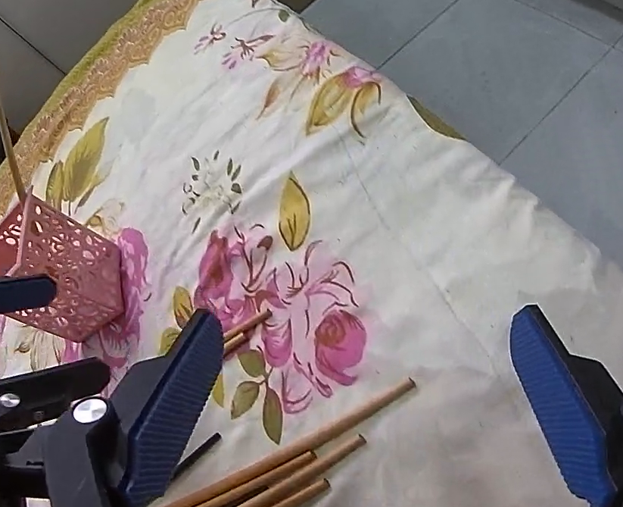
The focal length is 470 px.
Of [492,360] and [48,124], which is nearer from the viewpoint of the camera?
[492,360]

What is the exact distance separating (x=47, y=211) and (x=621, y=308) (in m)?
0.377

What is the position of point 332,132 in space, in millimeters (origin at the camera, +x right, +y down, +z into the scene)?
(13, -79, 298)

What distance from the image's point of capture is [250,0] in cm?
43.5

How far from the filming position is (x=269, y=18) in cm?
40.2

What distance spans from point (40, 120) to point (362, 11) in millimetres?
627

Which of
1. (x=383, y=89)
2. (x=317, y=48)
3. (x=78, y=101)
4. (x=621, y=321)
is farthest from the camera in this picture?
(x=78, y=101)

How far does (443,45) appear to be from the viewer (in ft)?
2.269

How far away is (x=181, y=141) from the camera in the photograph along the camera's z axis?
0.394m

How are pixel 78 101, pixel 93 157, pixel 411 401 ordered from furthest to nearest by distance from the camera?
pixel 78 101 → pixel 93 157 → pixel 411 401

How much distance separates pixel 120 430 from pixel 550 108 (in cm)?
63.8

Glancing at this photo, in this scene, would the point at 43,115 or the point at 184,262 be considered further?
the point at 43,115

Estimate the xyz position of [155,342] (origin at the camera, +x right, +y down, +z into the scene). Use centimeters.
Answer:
(-11.2, 6.5, 31.7)

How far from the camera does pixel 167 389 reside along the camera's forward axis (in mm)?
93

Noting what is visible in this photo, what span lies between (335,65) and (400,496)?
284 millimetres

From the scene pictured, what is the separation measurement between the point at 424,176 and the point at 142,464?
0.212m

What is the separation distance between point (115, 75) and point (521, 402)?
0.573 meters

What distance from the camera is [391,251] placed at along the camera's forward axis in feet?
0.799

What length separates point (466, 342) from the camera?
20.4 centimetres

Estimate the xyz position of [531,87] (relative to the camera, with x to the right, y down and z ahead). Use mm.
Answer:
(310, -232, 581)

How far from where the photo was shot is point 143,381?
9.4 centimetres

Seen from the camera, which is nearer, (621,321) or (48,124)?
(621,321)

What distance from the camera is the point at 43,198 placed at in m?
0.510
